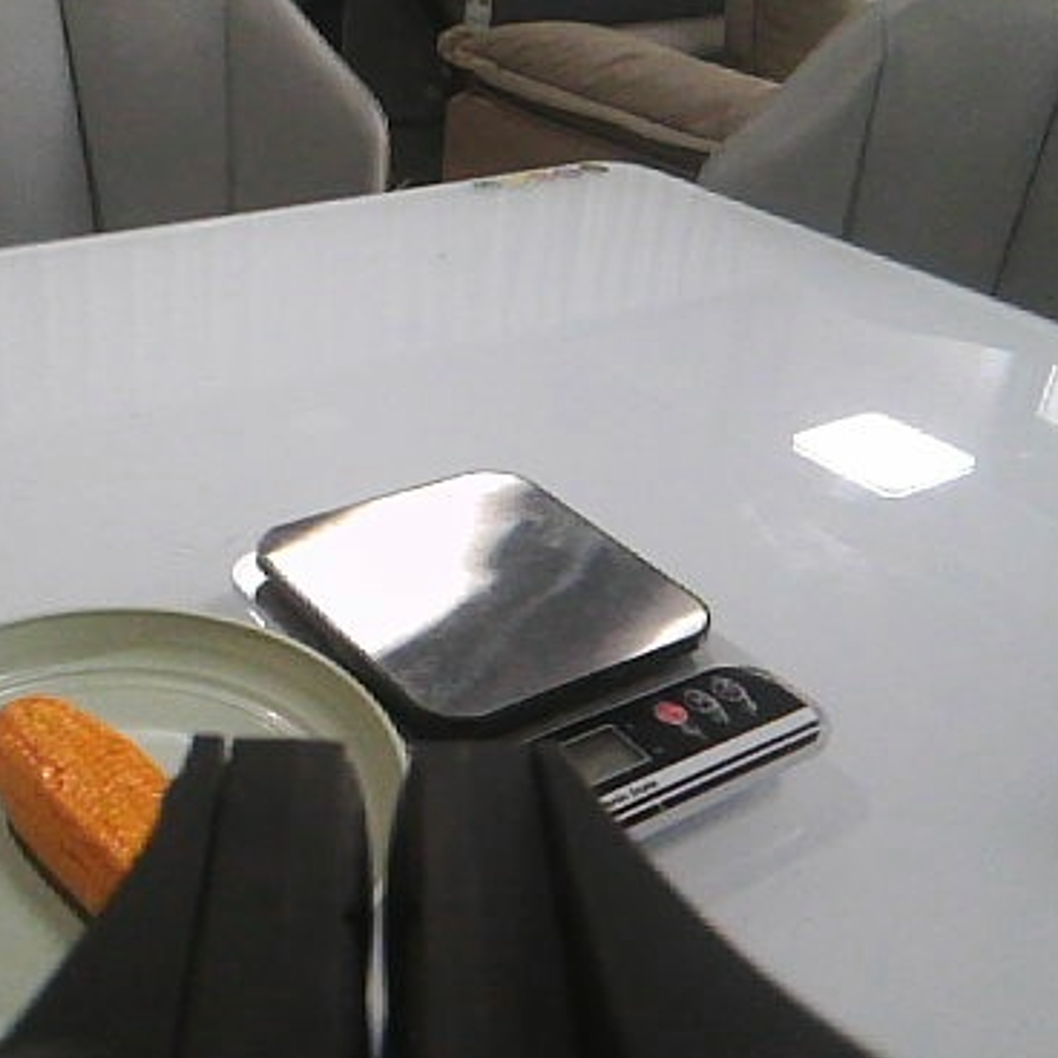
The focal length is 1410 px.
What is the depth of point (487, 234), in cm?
102.6
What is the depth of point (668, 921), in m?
0.083
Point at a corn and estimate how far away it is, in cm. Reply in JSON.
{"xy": [79, 789], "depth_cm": 41.9}
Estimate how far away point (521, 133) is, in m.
1.998
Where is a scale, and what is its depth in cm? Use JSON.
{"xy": [493, 616], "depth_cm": 52.5}
